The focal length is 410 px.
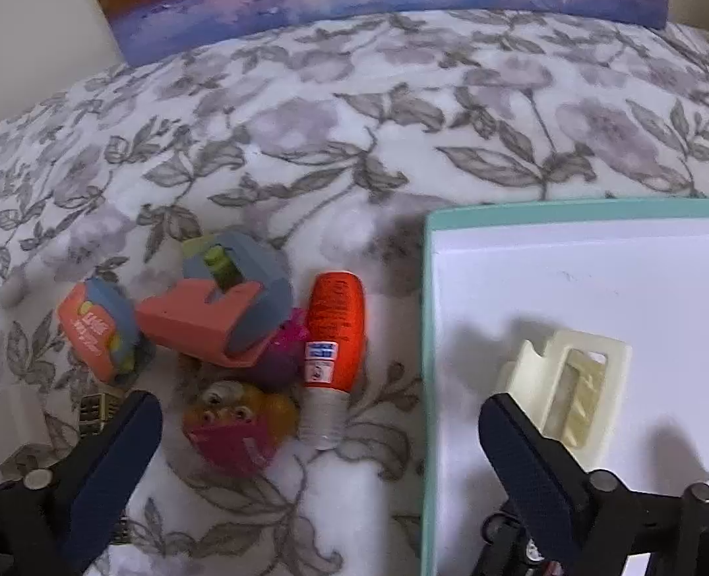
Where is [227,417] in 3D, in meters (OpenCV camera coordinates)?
(-0.048, 0.050, 0.144)

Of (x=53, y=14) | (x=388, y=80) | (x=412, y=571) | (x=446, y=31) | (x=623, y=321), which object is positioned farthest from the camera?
(x=53, y=14)

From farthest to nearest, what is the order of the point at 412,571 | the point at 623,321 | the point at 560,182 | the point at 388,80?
the point at 388,80
the point at 560,182
the point at 623,321
the point at 412,571

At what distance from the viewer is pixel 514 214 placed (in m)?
0.169

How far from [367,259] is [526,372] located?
9.6 cm

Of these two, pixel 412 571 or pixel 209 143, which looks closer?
pixel 412 571

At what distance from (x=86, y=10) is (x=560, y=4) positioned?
1.731 feet

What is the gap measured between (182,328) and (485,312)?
5.11 inches

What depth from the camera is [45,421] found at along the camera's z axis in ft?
0.612

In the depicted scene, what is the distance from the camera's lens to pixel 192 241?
0.717 feet

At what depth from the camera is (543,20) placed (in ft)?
0.920

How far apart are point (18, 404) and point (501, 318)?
0.264 metres

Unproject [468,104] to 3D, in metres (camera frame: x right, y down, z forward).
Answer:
(0.076, -0.118, 0.237)

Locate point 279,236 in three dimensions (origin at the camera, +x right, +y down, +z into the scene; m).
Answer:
(-0.040, -0.027, 0.214)

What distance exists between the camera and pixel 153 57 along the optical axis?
352 mm

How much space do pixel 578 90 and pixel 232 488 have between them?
0.322 metres

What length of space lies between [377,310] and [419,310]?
19 mm

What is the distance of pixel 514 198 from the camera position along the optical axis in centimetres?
20.2

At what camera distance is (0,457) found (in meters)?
0.153

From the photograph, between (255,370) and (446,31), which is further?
(446,31)

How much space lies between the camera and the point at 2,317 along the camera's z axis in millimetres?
227

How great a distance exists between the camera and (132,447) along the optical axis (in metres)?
0.084

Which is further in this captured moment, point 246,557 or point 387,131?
point 387,131
